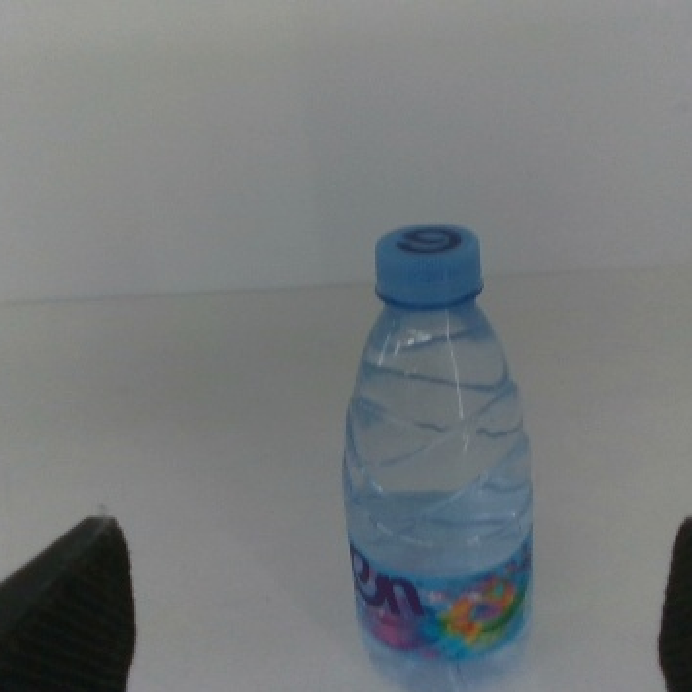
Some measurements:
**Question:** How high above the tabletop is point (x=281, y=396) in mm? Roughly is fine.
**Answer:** 0 millimeters

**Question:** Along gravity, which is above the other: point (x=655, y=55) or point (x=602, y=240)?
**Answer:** point (x=655, y=55)

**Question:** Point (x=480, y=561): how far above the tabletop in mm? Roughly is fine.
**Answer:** 67 millimeters

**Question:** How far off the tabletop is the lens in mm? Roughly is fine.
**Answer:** 260 millimeters

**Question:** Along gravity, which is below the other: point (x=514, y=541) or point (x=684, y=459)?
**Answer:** point (x=684, y=459)

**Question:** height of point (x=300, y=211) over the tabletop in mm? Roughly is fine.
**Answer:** 58 millimeters

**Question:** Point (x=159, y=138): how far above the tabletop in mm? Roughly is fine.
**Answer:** 115 millimeters

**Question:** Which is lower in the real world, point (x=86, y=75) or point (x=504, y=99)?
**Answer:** point (x=504, y=99)

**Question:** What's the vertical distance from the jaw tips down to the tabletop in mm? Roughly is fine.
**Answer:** 177 millimeters

